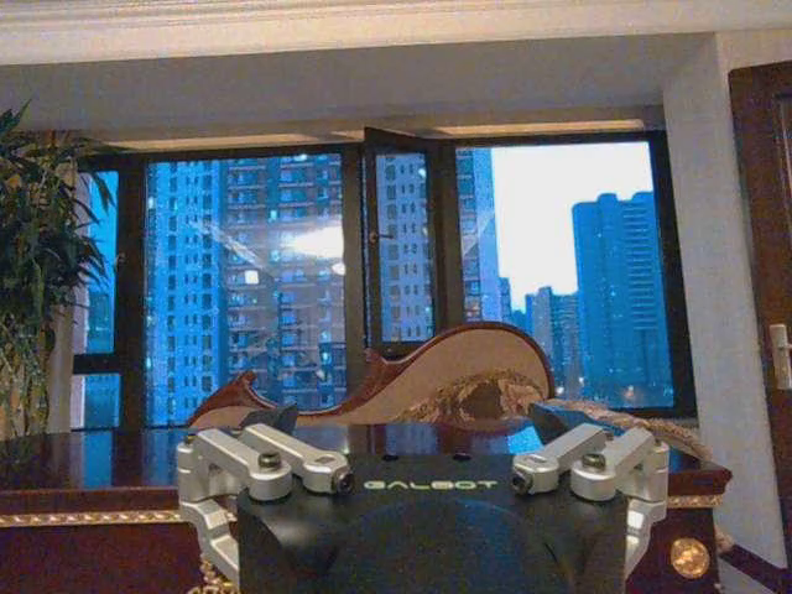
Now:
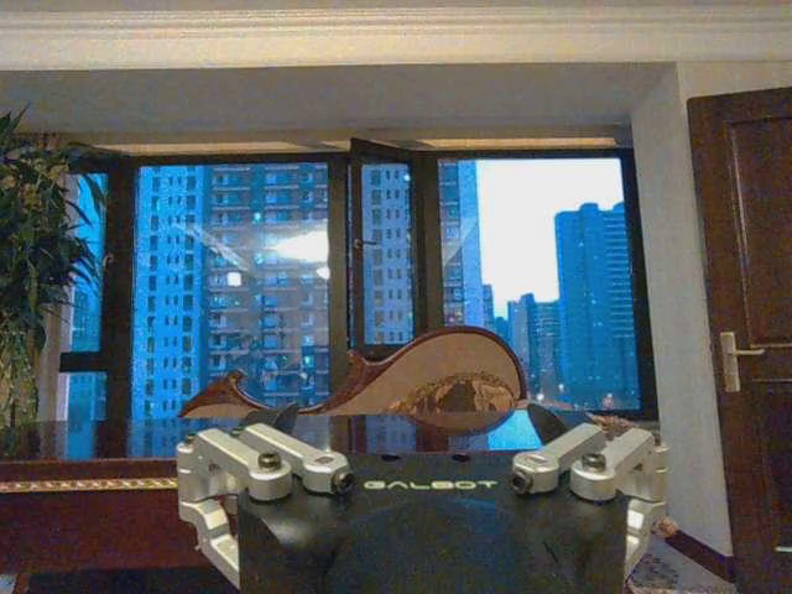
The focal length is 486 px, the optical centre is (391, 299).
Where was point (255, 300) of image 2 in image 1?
[272, 297]
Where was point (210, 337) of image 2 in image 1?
[229, 335]
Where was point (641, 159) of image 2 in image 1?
[675, 141]
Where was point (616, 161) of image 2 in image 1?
[645, 145]
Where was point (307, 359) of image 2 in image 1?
[325, 356]
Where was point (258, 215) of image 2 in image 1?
[273, 213]
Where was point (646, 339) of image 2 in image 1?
[679, 332]
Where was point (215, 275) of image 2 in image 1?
[233, 273]
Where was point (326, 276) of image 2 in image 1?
[342, 272]
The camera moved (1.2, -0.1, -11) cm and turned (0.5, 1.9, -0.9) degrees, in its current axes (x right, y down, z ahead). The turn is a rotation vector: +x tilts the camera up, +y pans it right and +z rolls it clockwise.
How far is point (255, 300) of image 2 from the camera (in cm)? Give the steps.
Match in image 1: (272, 297)
Lens distortion: small
With the camera's turn undone = (272, 297) rotated by (-0.5, -1.9, 0.9) degrees = (255, 299)
Parallax in y = 299 - 300 = -1 px, too small to triangulate
Depth: about 302.7 cm
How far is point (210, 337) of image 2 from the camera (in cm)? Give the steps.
Match in image 1: (229, 335)
Lens distortion: small
With the camera's turn undone = (229, 335) rotated by (-0.5, -1.9, 0.9) degrees = (210, 337)
Parallax in x = 210 - 210 = 0 px, too small to triangulate
Depth: about 299.5 cm
